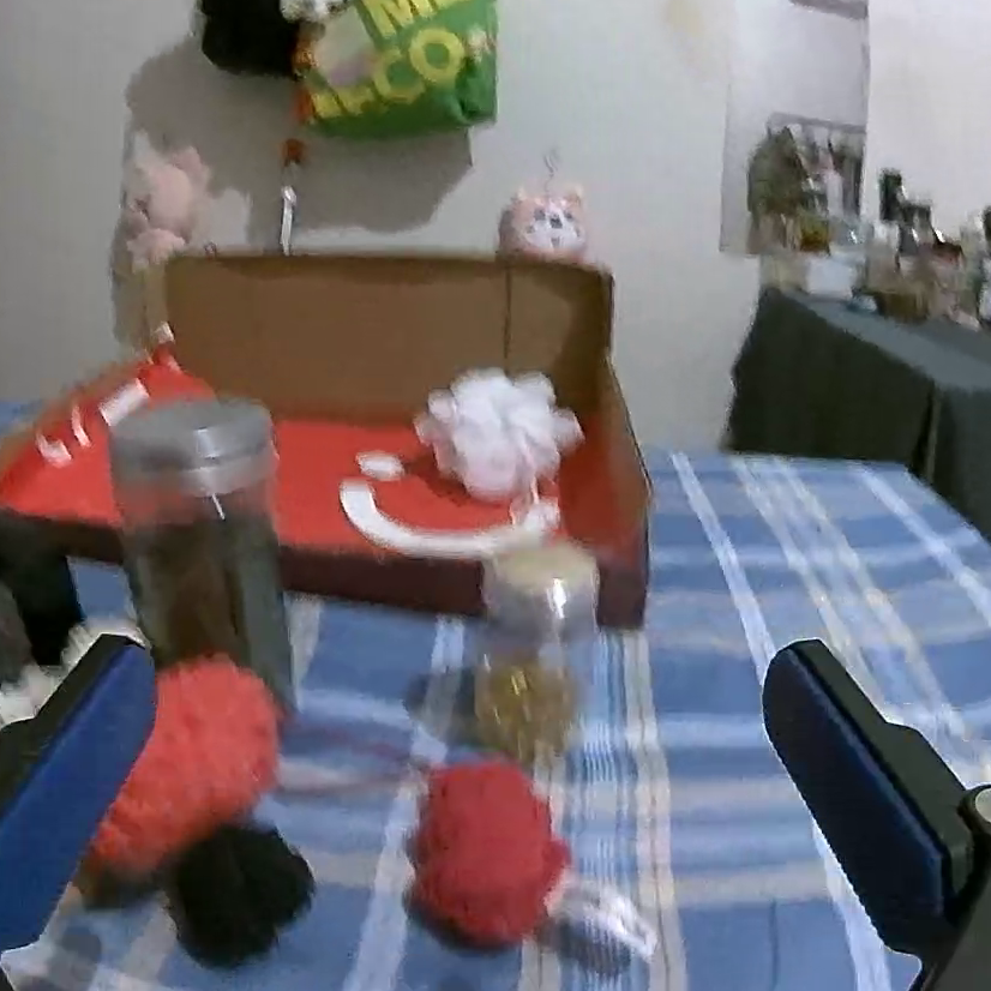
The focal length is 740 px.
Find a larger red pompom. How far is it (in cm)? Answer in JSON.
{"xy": [198, 761], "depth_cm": 18.1}
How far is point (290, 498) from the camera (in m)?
0.467
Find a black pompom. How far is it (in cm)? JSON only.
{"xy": [240, 890], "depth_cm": 17.1}
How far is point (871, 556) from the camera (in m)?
0.408
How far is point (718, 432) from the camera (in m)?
1.453
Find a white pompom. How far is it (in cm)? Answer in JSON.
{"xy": [491, 422], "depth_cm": 47.8}
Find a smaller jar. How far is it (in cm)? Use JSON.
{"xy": [533, 641], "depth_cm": 24.6}
